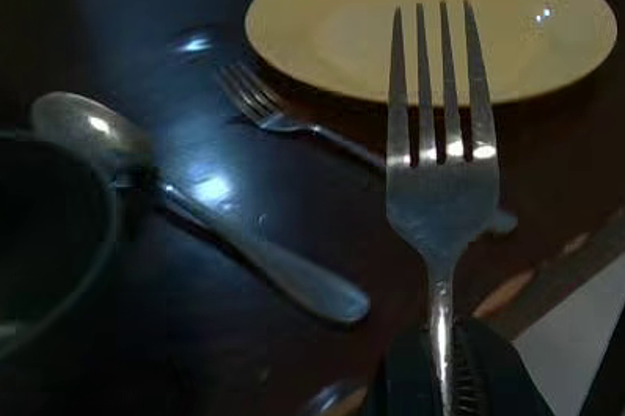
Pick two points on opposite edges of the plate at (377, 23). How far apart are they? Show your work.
True span ≈ 20.1 cm
Opposite edges: (245, 21), (616, 28)
Span in the image = √((616 - 245)² + (28 - 21)²) = 371 px
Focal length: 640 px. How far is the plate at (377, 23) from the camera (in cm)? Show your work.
Depth = focal length × true span / span in the image = 640 × 20.1 / 371 = 34.7 cm
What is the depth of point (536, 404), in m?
0.08
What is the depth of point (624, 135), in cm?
28.5
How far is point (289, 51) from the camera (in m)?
0.34
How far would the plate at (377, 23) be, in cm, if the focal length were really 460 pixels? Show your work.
Depth = focal length × true span / span in the image = 460 × 20.1 / 371 = 24.9 cm
